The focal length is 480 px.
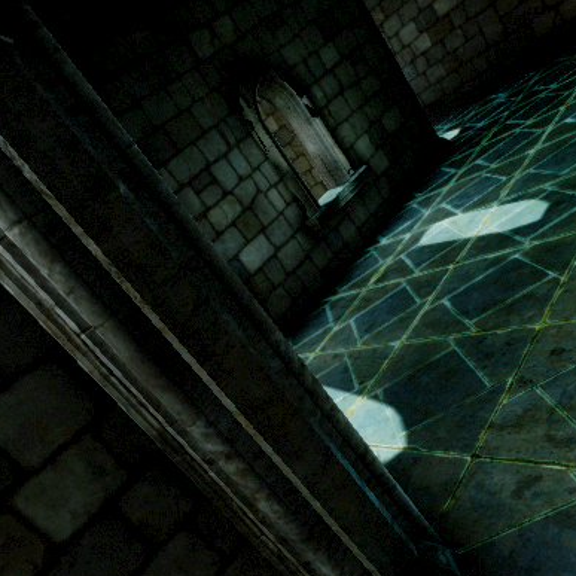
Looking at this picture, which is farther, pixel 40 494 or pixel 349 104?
pixel 349 104

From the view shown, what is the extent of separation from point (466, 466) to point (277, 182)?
5042mm

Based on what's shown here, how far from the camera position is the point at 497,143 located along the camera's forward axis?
800 centimetres

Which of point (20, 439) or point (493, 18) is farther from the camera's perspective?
point (493, 18)

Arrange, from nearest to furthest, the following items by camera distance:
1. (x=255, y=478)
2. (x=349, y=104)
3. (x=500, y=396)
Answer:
1. (x=255, y=478)
2. (x=500, y=396)
3. (x=349, y=104)

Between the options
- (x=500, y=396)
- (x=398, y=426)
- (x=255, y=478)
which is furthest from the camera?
(x=398, y=426)

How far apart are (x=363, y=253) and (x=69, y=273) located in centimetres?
628

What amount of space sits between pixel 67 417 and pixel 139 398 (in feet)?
1.56

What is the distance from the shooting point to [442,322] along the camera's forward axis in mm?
4463

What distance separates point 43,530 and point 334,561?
1280 millimetres

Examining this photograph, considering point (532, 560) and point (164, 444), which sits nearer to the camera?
point (164, 444)

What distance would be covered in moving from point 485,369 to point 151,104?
4.87 m

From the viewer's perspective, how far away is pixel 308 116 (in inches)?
298

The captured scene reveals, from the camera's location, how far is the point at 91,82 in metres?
5.62

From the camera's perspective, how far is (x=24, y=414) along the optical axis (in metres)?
1.90

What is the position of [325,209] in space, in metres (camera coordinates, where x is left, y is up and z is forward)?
(-0.48, 1.07, 7.19)

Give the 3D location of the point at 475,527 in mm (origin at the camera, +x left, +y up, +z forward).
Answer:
(-977, -1273, 2473)

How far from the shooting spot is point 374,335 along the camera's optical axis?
5.04m

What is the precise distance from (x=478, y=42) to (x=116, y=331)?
11.8m

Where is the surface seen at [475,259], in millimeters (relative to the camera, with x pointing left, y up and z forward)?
(-1850, 235, 5133)

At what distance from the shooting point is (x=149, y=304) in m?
1.67

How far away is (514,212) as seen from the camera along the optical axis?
5.55 meters

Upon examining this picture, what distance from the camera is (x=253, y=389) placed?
180 cm
